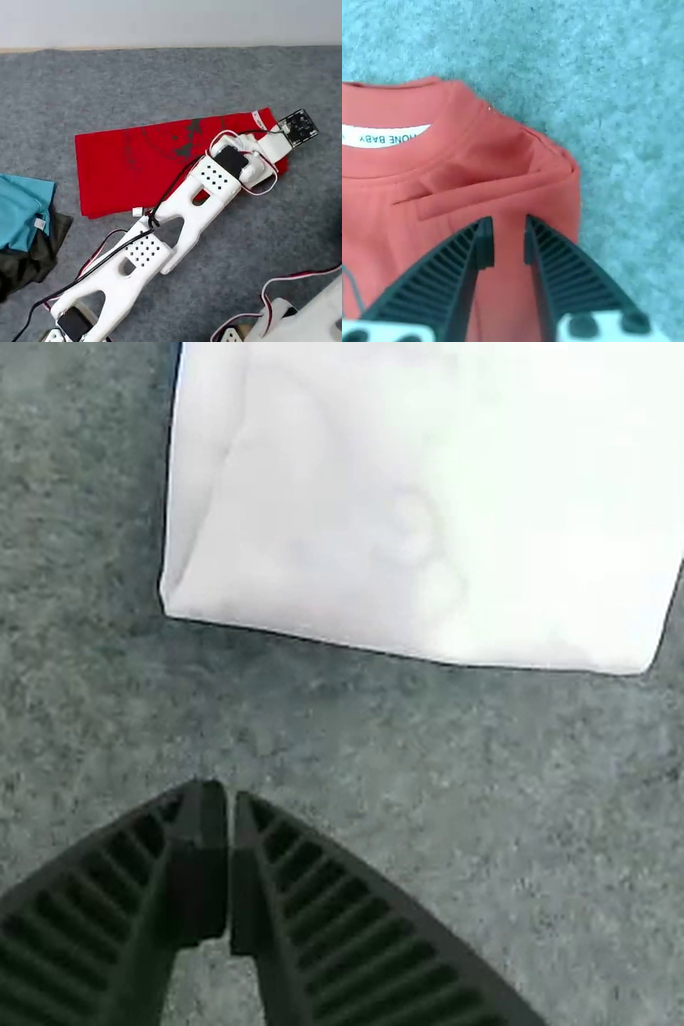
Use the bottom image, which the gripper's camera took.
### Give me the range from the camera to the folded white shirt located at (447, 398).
about 280 millimetres

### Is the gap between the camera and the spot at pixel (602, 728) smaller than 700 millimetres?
yes

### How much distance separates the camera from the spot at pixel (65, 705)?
about 296 millimetres

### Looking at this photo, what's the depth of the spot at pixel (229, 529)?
about 263 millimetres

